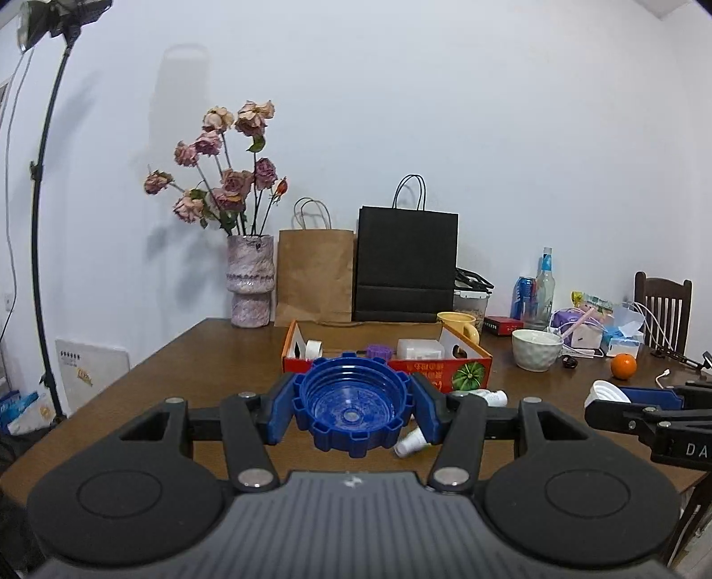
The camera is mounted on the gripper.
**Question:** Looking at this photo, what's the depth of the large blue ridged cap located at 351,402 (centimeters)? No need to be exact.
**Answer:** The depth is 14 centimeters.

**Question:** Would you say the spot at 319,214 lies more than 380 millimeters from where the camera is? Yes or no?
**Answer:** yes

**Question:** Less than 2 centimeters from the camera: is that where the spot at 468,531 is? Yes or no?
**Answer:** no

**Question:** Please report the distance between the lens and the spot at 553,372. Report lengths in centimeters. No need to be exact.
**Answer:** Looks like 61 centimeters.

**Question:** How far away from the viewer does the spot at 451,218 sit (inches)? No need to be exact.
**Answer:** I'd say 32 inches.

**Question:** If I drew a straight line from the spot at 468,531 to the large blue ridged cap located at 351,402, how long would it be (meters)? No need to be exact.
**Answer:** The distance is about 0.10 meters.

